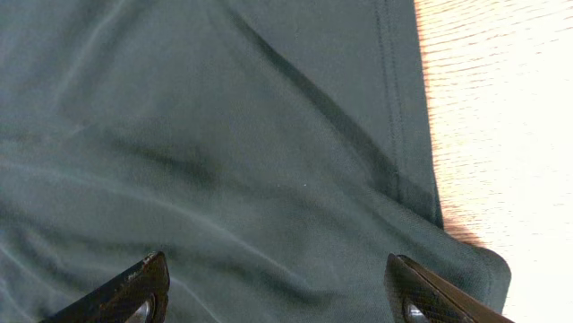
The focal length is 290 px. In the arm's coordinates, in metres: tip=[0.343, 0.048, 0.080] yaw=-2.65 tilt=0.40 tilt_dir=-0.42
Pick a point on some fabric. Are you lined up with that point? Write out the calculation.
Fabric: pixel (216, 131)
Spot straight below the gripper: (321, 201)
Gap right in the image ≈ -0.073 m
Gap up in the image ≈ 0.042 m
Image right, in the arm's axes = (cos(yaw), sin(yaw)) = (cos(-2.65), sin(-2.65)) = (-0.882, -0.472)
Image up, in the arm's axes = (-sin(yaw), cos(yaw)) = (0.472, -0.882)
Move = gap right * image right + gap up * image up = -0.073 * (-0.882, -0.472) + 0.042 * (0.472, -0.882) = (0.084, -0.003) m
New position = tip + move = (0.343, 0.048) + (0.084, -0.003) = (0.427, 0.045) m
Length of the move = sqrt(0.084^2 + (-0.003)^2) = 0.084 m
Lined up (within 0.02 m)? 0.084 >= 0.02, so no
